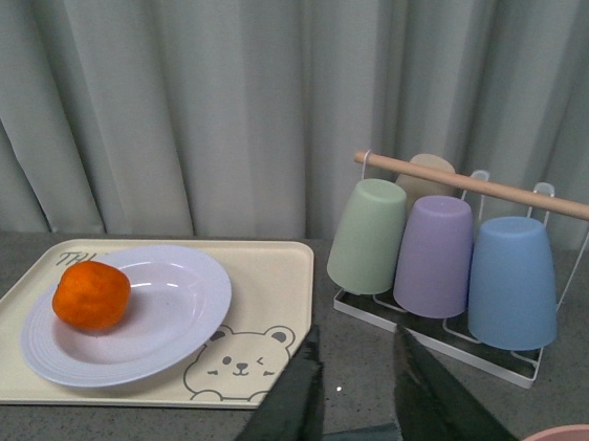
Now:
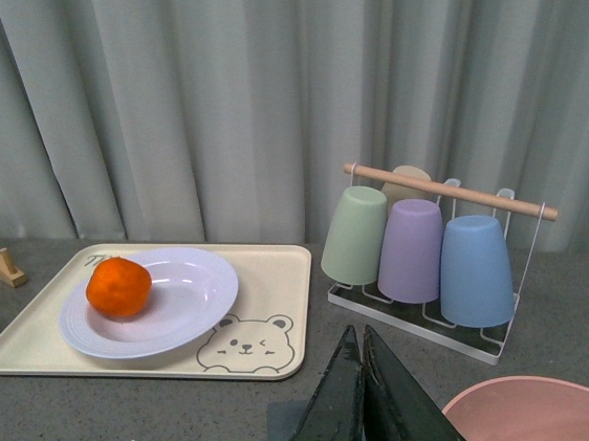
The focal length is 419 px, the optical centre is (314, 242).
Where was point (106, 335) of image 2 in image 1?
[76, 356]
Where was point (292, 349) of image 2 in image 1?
hidden
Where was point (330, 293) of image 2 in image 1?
[336, 300]
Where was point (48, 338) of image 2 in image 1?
[10, 356]
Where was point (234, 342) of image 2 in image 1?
[227, 359]
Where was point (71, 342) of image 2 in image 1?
[33, 365]
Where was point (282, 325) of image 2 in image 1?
[282, 338]
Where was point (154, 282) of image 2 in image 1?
[134, 286]
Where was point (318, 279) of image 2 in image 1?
[321, 281]
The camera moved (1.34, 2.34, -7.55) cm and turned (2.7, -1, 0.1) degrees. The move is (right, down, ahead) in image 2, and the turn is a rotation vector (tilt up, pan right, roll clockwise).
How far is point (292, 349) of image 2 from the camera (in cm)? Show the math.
In image 1: hidden, so can't triangulate
Depth ~ 50.4 cm
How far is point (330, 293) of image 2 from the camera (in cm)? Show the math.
In image 1: (336, 300)
Lens distortion: small
Without the rotation = (336, 300) rotated by (-2.7, 1, -0.1) degrees = (344, 320)
Shift in y = 320 - 293 = 27 px
Pixels from centre = 320 - 242 = 78 px
Depth = (focal length * move down - pixels from centre * move ahead) / shift = (419 * 2.34 - 78 * (-7.55)) / 27 = (980.46 - (-588.9)) / 27 = 1569.36 / 27 = 58.1 cm
